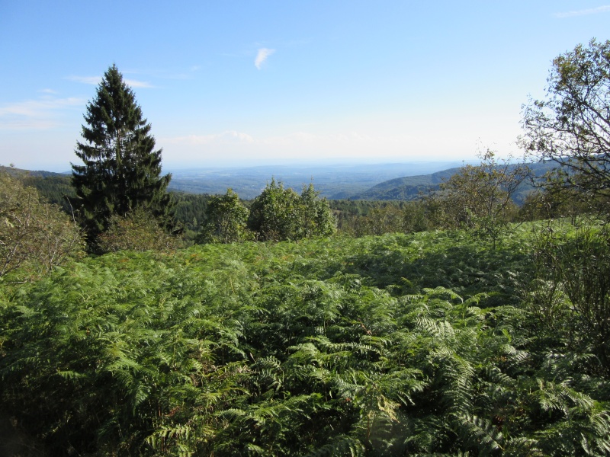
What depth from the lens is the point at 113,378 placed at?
4.20 metres

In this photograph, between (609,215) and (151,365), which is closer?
(151,365)

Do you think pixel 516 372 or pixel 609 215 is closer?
pixel 516 372

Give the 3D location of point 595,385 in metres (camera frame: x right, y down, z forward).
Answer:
(2.91, 1.57, 3.38)

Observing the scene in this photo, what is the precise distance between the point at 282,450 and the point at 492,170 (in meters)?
20.2

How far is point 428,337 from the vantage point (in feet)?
13.6

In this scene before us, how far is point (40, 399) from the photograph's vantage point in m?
4.54

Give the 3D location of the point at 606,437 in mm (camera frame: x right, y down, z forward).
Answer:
(2419, 1679, 2715)

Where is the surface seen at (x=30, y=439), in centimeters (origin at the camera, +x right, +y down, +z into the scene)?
(-334, 257, 412)

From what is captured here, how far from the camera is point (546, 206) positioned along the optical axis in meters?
9.48

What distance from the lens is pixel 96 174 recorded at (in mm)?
30984

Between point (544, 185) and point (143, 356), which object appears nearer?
point (143, 356)

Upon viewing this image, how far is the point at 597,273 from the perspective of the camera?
3.97 metres

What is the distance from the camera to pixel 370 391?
3.30 m

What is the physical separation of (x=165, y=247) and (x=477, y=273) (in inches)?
530

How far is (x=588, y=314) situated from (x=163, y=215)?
33013 mm

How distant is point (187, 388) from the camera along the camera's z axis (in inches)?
144

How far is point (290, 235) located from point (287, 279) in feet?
59.3

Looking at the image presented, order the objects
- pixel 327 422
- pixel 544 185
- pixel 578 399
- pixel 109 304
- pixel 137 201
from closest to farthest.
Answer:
pixel 578 399
pixel 327 422
pixel 109 304
pixel 544 185
pixel 137 201

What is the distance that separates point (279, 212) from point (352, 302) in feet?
67.8

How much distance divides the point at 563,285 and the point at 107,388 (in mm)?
5900

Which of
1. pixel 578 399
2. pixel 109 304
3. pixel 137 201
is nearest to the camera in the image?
pixel 578 399

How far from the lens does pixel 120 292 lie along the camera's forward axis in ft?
20.8
